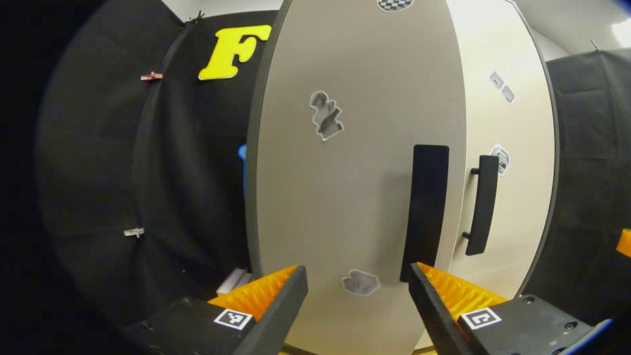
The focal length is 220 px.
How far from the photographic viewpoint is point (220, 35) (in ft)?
2.441

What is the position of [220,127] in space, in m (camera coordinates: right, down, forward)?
(-0.377, -0.211, 0.779)

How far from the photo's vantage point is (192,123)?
2.501 ft

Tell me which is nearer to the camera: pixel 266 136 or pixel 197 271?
pixel 266 136

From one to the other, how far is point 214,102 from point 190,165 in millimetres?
292

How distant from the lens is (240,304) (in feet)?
0.309

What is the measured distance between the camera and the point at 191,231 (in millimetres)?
792

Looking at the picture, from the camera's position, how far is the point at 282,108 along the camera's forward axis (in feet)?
0.874

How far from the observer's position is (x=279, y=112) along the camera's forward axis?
26.9cm

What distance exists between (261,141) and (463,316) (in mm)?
291

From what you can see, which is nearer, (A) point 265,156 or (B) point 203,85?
(A) point 265,156

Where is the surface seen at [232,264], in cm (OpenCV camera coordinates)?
(-36.8, 41.6, 81.9)

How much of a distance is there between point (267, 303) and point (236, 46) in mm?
1028

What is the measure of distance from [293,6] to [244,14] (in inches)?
32.21

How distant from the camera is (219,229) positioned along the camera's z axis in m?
0.805

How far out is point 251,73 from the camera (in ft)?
2.529

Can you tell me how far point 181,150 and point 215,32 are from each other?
0.643 m

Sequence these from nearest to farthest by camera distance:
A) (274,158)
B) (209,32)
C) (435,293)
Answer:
1. (435,293)
2. (274,158)
3. (209,32)

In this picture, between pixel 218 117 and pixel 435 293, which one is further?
pixel 218 117

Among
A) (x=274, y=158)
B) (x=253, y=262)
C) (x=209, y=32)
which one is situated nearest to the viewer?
(x=274, y=158)

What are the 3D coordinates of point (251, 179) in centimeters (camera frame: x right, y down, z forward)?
(-9.0, 0.5, 29.8)

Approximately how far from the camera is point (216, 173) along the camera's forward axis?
31.15 inches

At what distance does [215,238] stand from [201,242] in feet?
0.244
